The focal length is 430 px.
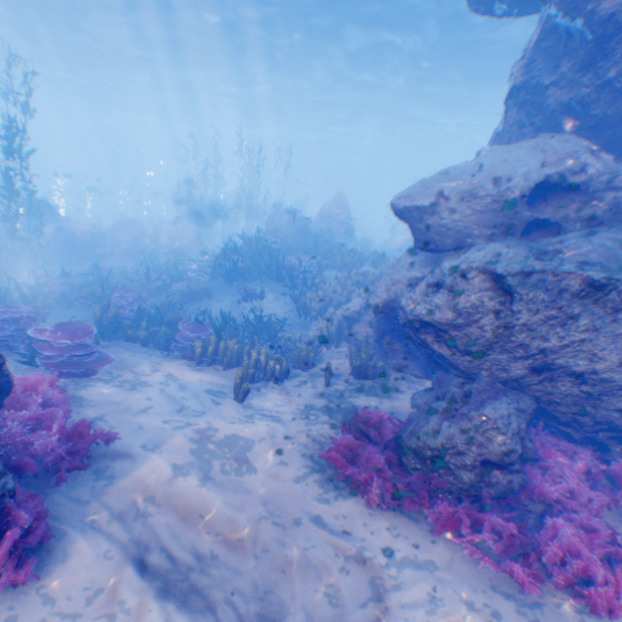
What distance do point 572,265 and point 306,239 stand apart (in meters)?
15.4

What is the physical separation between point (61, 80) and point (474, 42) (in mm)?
38096

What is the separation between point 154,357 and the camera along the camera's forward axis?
9.98 m

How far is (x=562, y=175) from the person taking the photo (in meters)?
8.74

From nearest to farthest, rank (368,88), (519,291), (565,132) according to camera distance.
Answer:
1. (519,291)
2. (565,132)
3. (368,88)

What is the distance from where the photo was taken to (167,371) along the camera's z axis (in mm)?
9327

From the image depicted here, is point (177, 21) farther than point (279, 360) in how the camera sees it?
Yes

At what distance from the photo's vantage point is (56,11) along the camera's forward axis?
25.6 m

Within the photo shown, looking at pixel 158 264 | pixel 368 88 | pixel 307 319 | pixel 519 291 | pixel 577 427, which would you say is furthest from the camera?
pixel 368 88

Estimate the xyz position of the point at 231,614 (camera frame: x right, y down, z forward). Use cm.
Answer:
(-88, 337, 441)

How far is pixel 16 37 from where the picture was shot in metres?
30.8

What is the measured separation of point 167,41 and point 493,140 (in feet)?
85.8

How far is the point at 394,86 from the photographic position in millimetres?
35219

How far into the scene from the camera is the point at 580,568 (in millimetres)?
5420

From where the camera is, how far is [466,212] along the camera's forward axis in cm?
907

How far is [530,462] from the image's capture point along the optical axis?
6.94m

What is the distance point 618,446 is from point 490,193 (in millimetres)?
4847

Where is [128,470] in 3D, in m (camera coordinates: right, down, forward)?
(-2.64, 2.31, 5.79)

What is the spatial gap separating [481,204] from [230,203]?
201ft

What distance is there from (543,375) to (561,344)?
0.56 m

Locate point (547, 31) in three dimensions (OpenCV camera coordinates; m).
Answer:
(4.34, -5.13, 9.37)

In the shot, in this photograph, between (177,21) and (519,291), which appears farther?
(177,21)

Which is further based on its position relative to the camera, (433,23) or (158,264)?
(433,23)
